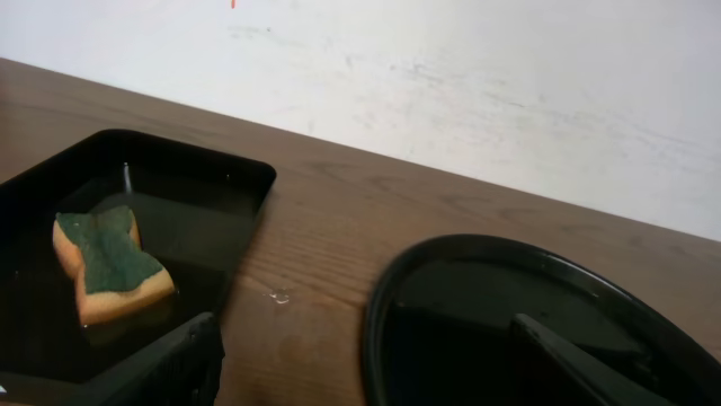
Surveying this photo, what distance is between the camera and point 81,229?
270 mm

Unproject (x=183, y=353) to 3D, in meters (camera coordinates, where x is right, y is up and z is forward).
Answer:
(-0.039, -0.032, 0.078)

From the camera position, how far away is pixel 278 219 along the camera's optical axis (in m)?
0.40

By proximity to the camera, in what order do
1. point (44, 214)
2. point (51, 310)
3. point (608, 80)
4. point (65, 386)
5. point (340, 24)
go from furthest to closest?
point (608, 80), point (340, 24), point (44, 214), point (51, 310), point (65, 386)

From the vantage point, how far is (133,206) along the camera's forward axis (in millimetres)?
349

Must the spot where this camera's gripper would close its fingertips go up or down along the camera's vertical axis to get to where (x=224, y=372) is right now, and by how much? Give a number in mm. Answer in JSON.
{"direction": "down", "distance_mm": 78}

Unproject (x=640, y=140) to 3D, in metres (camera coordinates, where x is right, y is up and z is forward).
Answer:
(0.464, 0.107, 0.607)

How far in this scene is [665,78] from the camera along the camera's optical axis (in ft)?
1.81

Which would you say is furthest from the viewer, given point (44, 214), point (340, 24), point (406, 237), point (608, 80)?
point (608, 80)

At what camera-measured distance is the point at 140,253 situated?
0.27 meters

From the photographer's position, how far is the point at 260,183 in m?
0.40

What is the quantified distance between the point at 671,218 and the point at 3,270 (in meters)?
0.95

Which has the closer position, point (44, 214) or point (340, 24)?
point (44, 214)

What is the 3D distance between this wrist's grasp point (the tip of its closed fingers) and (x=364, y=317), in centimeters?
22.5

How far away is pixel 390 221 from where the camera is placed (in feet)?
1.47

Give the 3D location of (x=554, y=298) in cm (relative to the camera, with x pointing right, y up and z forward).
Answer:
(21.0, -10.3, 39.9)

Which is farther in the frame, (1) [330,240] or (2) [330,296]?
(1) [330,240]

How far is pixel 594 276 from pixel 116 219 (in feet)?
1.61

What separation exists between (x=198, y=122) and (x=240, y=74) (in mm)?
92

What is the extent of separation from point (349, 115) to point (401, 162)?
0.11 m

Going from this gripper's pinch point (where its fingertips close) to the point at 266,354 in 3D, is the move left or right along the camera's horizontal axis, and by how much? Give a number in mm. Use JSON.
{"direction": "left", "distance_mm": 68}

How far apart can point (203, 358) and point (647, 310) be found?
0.47 meters

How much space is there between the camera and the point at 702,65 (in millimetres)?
545

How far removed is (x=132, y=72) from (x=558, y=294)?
0.65 m

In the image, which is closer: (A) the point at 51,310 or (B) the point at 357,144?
(A) the point at 51,310

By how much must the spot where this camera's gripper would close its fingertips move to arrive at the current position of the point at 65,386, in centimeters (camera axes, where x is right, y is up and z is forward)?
(-15.3, -6.0, 9.2)

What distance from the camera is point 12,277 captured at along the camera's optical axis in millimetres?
255
